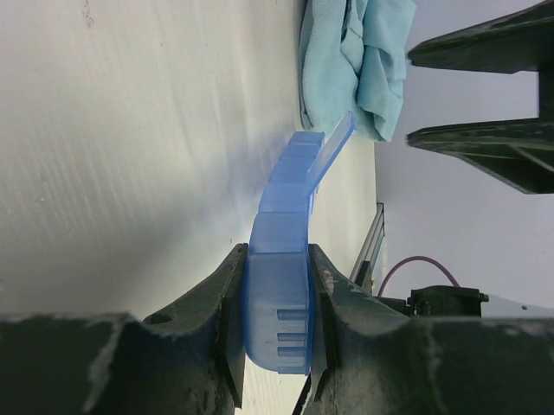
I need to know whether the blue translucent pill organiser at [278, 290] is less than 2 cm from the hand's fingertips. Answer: no
